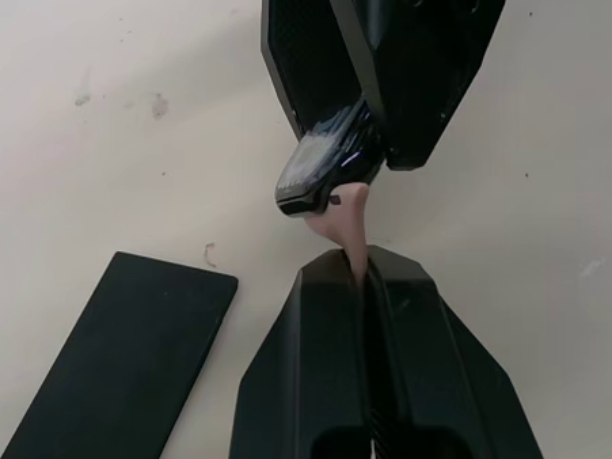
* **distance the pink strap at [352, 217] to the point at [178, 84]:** 19.5 centimeters
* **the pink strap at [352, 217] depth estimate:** 8.7 centimeters
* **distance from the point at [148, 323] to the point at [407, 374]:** 13.8 centimeters
